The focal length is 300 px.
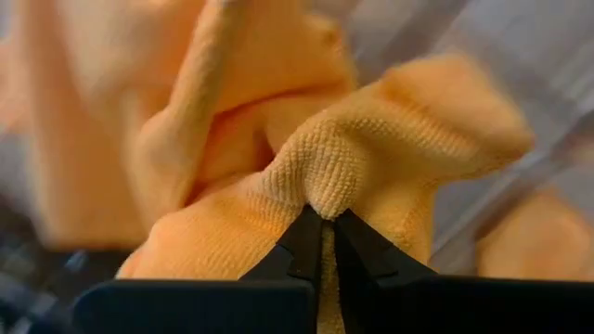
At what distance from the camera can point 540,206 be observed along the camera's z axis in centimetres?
17.4

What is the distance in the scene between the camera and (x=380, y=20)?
0.501 ft

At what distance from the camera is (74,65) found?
0.358 ft

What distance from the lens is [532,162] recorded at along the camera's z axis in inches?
6.71

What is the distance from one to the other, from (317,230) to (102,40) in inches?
3.75

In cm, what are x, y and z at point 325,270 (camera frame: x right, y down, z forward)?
(0.8, 3.0, 9.0)

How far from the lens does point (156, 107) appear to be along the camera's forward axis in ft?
0.36

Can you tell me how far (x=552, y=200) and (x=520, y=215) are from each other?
21mm

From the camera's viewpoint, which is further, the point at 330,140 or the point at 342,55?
the point at 342,55

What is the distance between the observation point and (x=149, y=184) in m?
0.12

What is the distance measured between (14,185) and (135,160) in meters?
0.15

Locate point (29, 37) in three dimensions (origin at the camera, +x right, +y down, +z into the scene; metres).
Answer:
(-0.095, -0.047, 0.105)

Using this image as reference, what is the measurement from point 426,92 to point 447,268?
0.483 ft

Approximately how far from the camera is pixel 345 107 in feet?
0.31

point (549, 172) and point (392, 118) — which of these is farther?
point (549, 172)

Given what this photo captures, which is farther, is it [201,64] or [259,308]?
[201,64]

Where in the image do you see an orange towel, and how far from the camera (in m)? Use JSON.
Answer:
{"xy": [320, 190], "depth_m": 0.094}

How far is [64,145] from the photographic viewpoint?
0.12 metres
